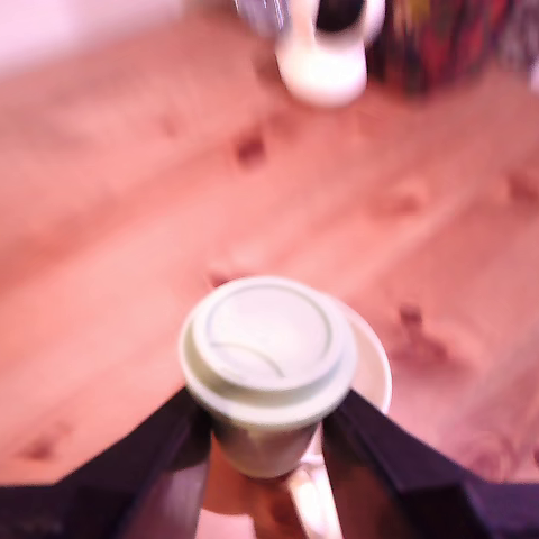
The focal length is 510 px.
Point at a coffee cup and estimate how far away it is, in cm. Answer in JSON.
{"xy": [270, 356], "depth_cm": 9.6}
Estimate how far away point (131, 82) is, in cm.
46.2
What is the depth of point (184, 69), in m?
0.482
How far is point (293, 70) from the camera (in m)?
0.457
